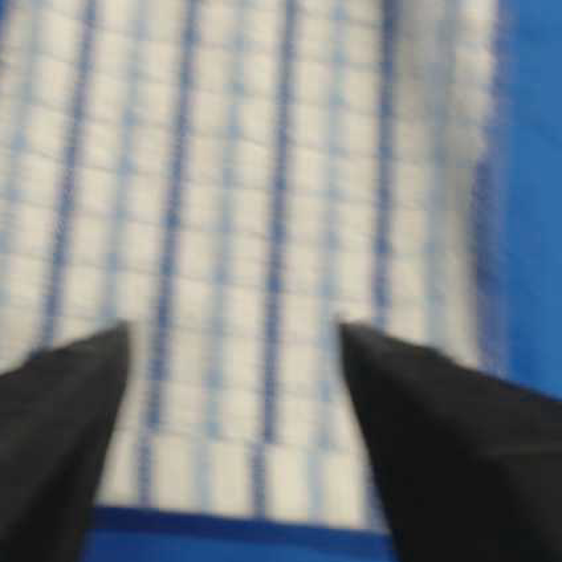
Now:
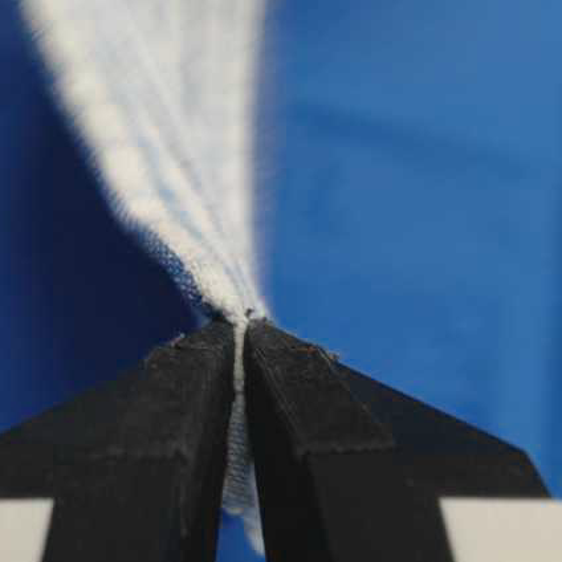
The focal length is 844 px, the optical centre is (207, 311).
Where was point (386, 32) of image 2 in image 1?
out of view
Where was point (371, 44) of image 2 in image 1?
out of view
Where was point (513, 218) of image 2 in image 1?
[545, 89]
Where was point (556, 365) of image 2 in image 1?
out of view
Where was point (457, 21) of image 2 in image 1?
out of view
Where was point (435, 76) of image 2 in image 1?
out of view
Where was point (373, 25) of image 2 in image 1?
out of view
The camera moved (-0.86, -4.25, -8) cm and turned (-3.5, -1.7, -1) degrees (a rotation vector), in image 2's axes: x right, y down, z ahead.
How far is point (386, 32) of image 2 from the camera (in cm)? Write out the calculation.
Same point in image 1: out of view, so can't triangulate
Depth by eye ~ 32.5 cm
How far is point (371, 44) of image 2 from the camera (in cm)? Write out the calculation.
Same point in image 1: out of view, so can't triangulate
Depth by eye ~ 32.4 cm
